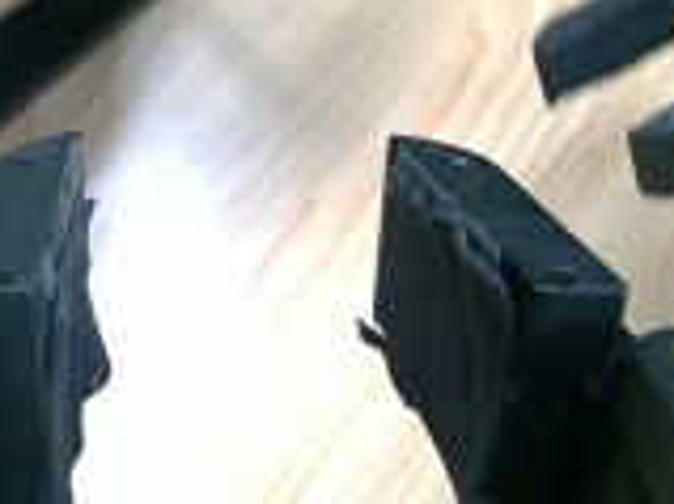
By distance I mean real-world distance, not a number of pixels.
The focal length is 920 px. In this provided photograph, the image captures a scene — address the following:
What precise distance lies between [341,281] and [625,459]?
0.802ft

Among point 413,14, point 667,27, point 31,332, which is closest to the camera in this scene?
point 31,332

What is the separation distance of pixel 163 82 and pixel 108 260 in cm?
7.9

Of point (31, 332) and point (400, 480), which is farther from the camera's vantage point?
point (400, 480)

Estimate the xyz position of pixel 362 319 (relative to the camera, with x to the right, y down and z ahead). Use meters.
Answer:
(0.007, 0.022, 0.318)

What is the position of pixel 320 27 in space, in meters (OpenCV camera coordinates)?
(-0.008, -0.092, 0.377)

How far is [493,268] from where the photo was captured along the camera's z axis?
8.5cm

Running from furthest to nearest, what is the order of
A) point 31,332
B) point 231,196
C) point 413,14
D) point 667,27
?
point 413,14, point 231,196, point 667,27, point 31,332

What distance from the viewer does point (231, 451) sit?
27.8 centimetres

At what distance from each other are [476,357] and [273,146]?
0.26 meters

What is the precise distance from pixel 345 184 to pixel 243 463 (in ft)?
0.37

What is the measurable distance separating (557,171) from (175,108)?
15.6 cm

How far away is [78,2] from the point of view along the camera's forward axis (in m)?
0.32

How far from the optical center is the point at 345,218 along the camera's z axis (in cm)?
33.6

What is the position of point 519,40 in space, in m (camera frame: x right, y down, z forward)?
(0.077, -0.093, 0.419)

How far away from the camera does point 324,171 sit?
13.48 inches

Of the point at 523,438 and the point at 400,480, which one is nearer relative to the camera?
the point at 523,438

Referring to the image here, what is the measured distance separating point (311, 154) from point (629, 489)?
27.3 cm

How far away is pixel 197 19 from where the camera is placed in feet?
1.16

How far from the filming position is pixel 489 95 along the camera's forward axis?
39.5 centimetres

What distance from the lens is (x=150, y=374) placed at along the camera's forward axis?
27.8cm

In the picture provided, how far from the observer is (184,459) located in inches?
10.68
